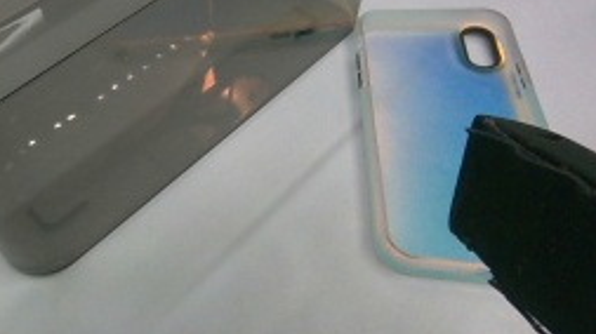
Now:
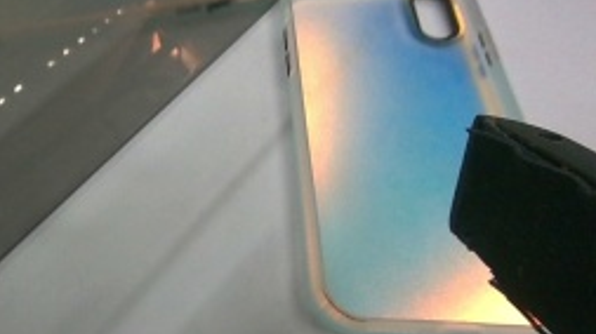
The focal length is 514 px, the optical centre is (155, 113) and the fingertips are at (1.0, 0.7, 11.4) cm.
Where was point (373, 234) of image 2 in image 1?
[425, 203]
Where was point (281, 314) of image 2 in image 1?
[354, 255]
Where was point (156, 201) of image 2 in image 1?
[254, 175]
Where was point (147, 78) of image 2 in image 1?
[244, 86]
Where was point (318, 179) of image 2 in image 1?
[382, 164]
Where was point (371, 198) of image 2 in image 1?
[424, 179]
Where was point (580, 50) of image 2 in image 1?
out of view
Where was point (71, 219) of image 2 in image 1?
[186, 188]
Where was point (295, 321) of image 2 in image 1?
[365, 261]
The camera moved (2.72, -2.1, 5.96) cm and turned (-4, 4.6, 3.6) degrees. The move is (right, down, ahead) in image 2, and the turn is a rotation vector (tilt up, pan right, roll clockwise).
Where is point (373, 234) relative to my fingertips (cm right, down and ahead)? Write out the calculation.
Match in image 1: (425, 203)
Lens distortion: small
Corrected for the turn = (425, 203) rotated by (4, -4.6, -3.6) degrees = (376, 149)
Parallax in y = 149 - 234 = -85 px
Pixels from centre = 149 - 113 = 36 px
Depth = (focal length * move down - pixels from centre * move ahead) / parallax = (514 * (-2.1) - 36 * 5.96) / (-85) = (-1079.4 - 214.56) / (-85) = -1293.96 / (-85) = 15.2 cm
Right of the camera = (x - centre x) * depth / focal length = (373 - 155) * 15.2 / 514 = 6.4 cm
Down from the camera = (y - centre y) * depth / focal length = (234 - 113) * 15.2 / 514 = 3.6 cm
From the fingertips = (right, down, depth) - fingertips = (6.4, 3.6, 15.2) - (1.0, 0.7, 11.4) = (5.4, 2.9, 3.8) cm
Would closing now pinch that exact spot? no
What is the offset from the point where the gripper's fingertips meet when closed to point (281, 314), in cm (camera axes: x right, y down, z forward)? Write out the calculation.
Match in image 1: (354, 255)
Lens distortion: small
Corrected for the turn = (354, 255) rotated by (4, -4.6, -3.6) degrees = (312, 203)
Parallax in y = 203 - 314 = -111 px
Pixels from centre = 203 - 113 = 90 px
Depth = (focal length * move down - pixels from centre * move ahead) / parallax = (514 * (-2.1) - 90 * 5.96) / (-111) = (-1079.4 - 536.4) / (-111) = -1615.8 / (-111) = 14.6 cm
Right of the camera = (x - centre x) * depth / focal length = (281 - 155) * 14.6 / 514 = 3.6 cm
Down from the camera = (y - centre y) * depth / focal length = (314 - 113) * 14.6 / 514 = 5.7 cm
From the fingertips = (right, down, depth) - fingertips = (3.6, 5.7, 14.6) - (1.0, 0.7, 11.4) = (2.6, 5.0, 3.2) cm
Would closing now pinch that exact spot? no
